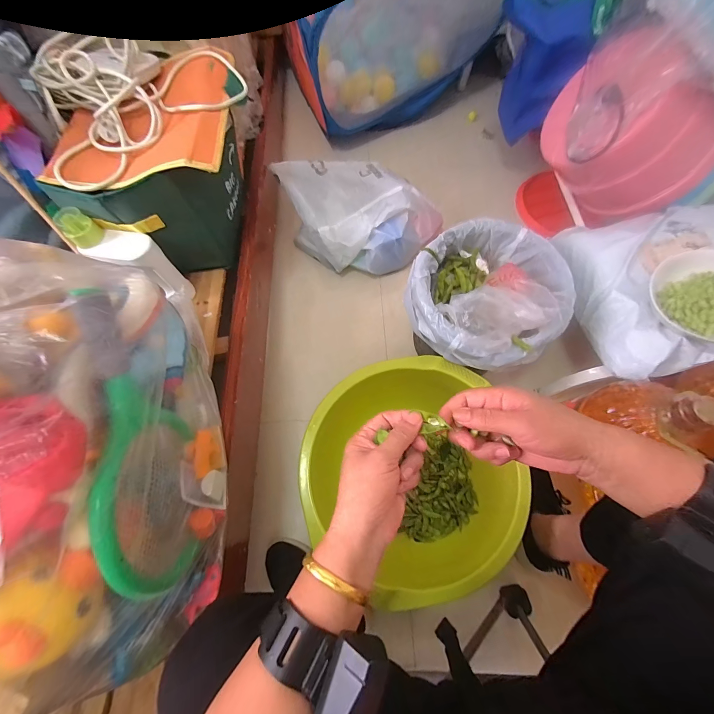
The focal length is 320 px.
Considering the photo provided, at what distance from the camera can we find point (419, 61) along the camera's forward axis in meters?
1.112

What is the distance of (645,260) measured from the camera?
617mm

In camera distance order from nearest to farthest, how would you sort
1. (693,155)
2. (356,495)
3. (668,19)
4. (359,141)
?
(356,495)
(668,19)
(693,155)
(359,141)

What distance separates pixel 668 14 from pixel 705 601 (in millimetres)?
829

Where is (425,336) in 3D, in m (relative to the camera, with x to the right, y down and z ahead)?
(0.129, -0.039, 0.596)

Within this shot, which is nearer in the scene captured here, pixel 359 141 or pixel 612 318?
pixel 612 318

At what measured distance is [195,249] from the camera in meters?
0.634

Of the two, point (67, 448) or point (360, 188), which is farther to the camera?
point (360, 188)

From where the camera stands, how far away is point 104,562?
0.297 m

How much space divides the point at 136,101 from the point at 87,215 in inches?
10.08

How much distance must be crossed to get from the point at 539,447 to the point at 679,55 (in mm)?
718

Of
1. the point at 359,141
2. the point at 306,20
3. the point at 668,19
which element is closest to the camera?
the point at 668,19

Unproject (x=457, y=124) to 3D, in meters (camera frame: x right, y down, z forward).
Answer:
(0.377, -0.866, 1.178)

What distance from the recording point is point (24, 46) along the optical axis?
0.552 meters

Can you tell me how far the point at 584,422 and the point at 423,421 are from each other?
13.0 cm

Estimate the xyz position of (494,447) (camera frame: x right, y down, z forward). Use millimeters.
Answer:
(127, 83, 292)

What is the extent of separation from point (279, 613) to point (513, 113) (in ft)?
3.896

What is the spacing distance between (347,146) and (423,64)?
1.251ft

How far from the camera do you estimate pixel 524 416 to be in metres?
0.265

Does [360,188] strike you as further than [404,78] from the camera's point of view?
No

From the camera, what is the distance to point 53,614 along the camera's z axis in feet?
0.923

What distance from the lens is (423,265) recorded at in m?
0.599

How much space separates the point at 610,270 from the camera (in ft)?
2.072
